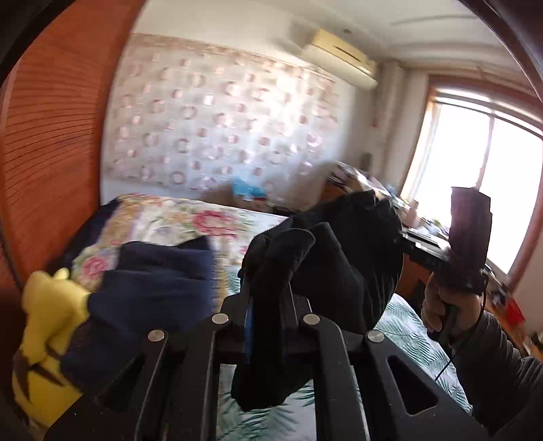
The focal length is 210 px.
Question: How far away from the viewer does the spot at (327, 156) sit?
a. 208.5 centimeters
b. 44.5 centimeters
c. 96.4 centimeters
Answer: a.

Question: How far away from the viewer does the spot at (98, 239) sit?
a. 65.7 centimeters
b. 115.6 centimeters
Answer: a.

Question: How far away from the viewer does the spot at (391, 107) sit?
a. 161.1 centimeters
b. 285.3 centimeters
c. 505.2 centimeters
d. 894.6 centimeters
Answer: a.

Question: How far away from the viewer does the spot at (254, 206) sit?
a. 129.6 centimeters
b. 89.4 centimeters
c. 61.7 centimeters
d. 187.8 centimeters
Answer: d.

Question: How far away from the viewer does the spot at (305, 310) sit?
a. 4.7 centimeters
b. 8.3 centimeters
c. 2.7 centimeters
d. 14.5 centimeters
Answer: b.

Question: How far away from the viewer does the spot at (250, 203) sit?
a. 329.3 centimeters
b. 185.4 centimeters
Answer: b.

